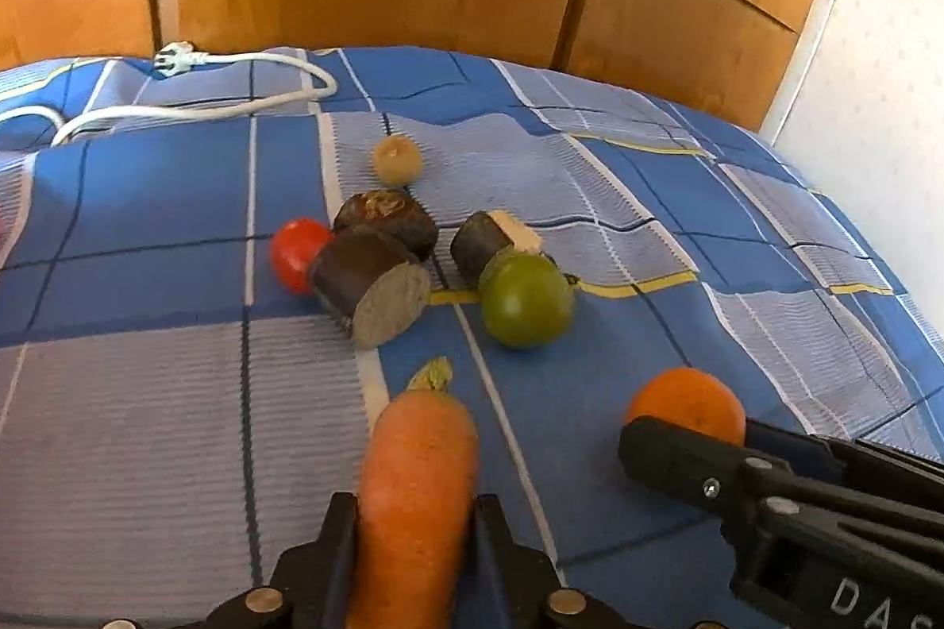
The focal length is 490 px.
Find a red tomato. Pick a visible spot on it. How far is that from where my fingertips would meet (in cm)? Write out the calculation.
Where the fingertips would meet: pixel (411, 506), depth ≈ 13.1 cm
Red tomato: pixel (300, 253), depth ≈ 16.6 cm
Ahead = object depth − fingertip depth = 16.6 − 13.1 = 3.5 cm
Right of the fingertips ≈ -3.9 cm
Down from the fingertips ≈ -7.9 cm
Total distance = √(ahead² + right² + down²) = √(3.5² + (-3.9)² + (-7.9)²) = 9.5 cm
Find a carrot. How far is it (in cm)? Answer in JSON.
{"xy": [407, 540], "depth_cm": 10.3}
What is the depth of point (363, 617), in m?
0.097
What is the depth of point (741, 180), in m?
0.327
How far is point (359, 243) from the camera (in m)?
0.153
